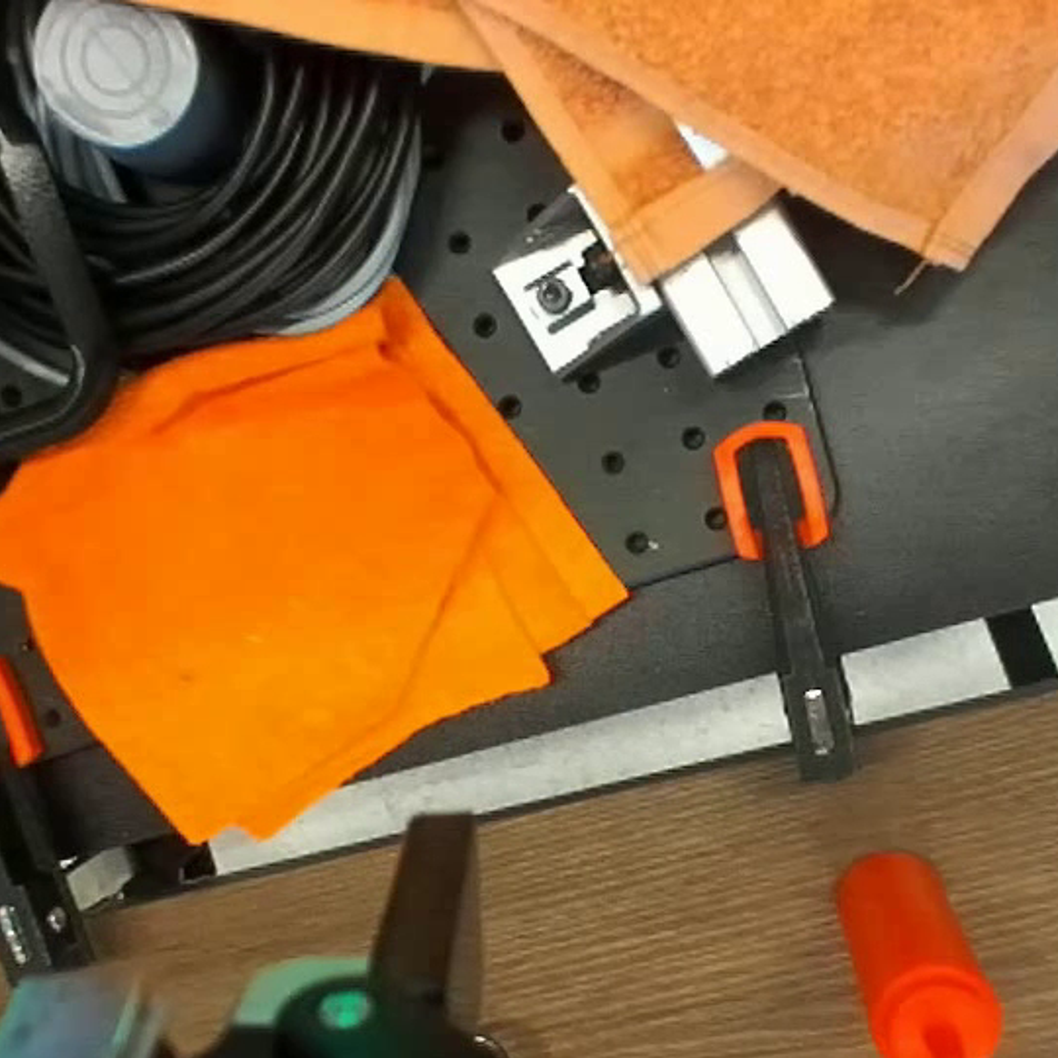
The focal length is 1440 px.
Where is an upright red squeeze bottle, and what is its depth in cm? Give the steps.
Position in the image: (910, 961)
Edge pixels: (858, 993), (969, 944)
Size in the image = √((969 − 858)² + (993 − 944)²) = 121 px
True size ≈ 3.4 cm
Distance = focal length × true size / size in the image = 1440 × 3.4 / 121 = 40.5 cm
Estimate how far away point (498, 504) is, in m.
0.431
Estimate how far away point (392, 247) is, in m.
0.400
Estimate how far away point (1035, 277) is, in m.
0.423
